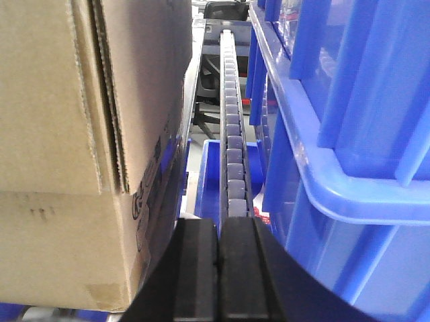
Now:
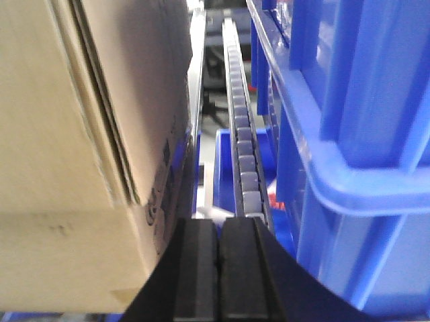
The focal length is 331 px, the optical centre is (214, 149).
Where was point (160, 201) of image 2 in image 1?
[147, 197]
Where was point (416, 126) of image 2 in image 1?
[415, 138]
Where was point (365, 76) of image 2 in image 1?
[371, 83]
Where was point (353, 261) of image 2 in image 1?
[337, 273]
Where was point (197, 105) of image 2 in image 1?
[190, 109]
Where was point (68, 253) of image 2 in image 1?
[45, 240]
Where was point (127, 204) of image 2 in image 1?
[116, 192]
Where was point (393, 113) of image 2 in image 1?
[394, 123]
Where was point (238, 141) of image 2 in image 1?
[227, 149]
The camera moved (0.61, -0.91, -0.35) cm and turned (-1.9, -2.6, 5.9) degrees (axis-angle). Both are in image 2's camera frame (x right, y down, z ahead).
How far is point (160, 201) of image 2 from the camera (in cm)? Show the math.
Same point in image 1: (147, 197)
Lens distortion: small
With the camera's turn undone = (147, 197) rotated by (1.9, 2.6, -5.9) degrees = (167, 191)
Disparity in y = 191 − 201 = -10 px
Pixels from centre = 191 − 149 = 42 px
Depth = (focal length × move down − pixels from centre × move ahead) / disparity = (331 × (-0.91) − 42 × (-0.35)) / (-10) = (-301.21 − (-14.7)) / (-10) = -286.51 / (-10) = 28.7 cm
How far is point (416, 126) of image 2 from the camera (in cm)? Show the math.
Same point in image 1: (415, 138)
Lens distortion: small
With the camera's turn undone = (415, 138) rotated by (1.9, 2.6, -5.9) degrees = (434, 104)
Disparity in y = 104 − 126 = -22 px
Pixels from centre = 104 − 149 = -45 px
Depth = (focal length × move down − pixels from centre × move ahead) / disparity = (331 × (-0.91) − (-45) × (-0.35)) / (-22) = (-301.21 − 15.75) / (-22) = -316.96 / (-22) = 14.4 cm
